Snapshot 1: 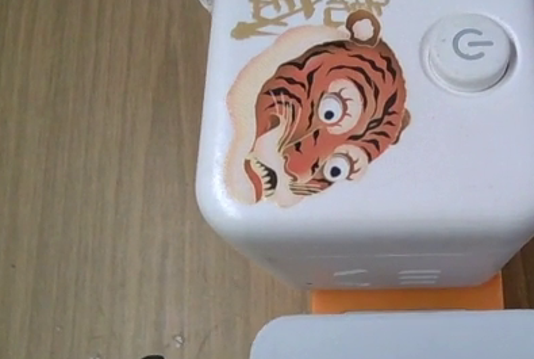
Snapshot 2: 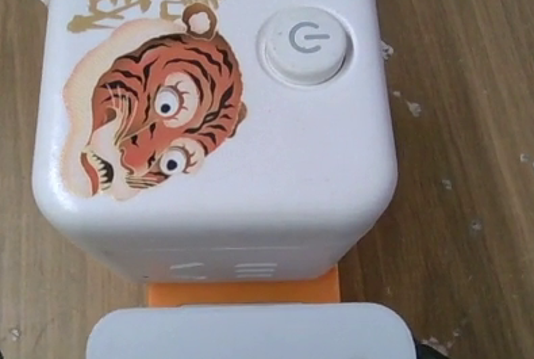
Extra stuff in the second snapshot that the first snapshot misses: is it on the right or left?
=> right
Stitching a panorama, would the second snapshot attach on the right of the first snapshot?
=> yes
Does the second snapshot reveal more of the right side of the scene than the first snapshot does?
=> yes
